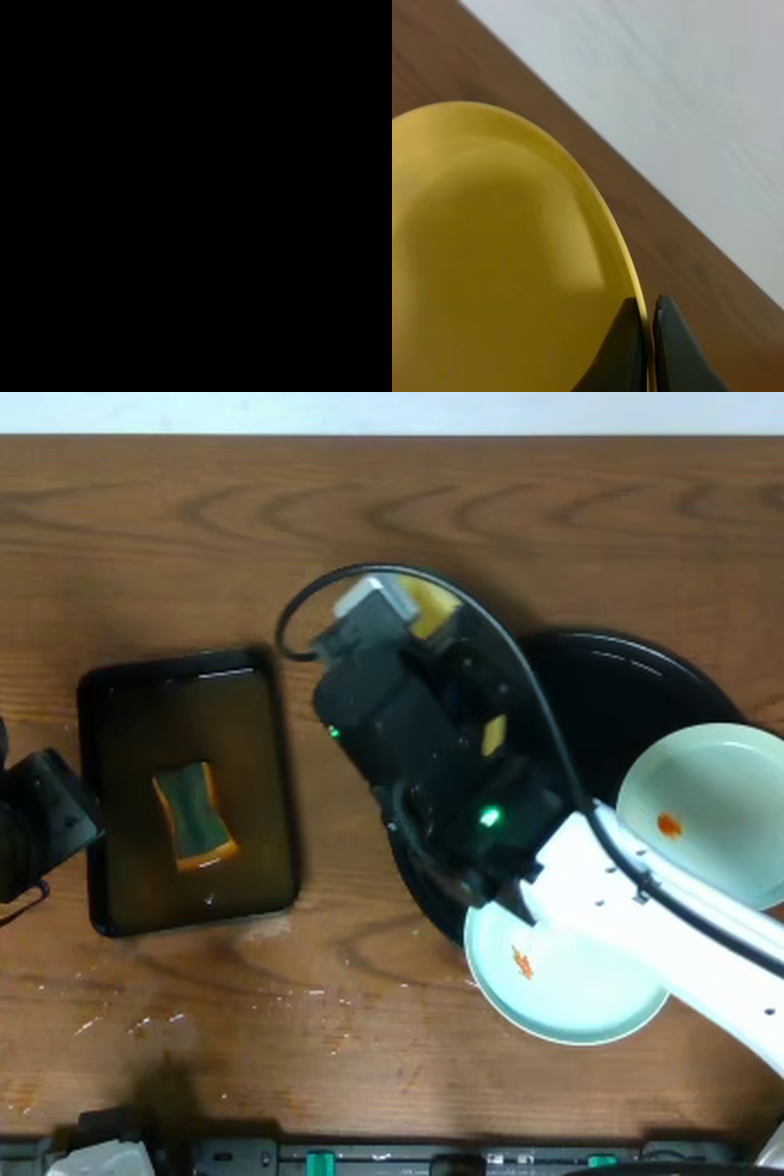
the pale yellow plate seen at <457, 251> offset from gripper (L/R): left 70 millimeters
tool tip to the pale yellow plate seen at <457, 251> along axis: 42 millimeters
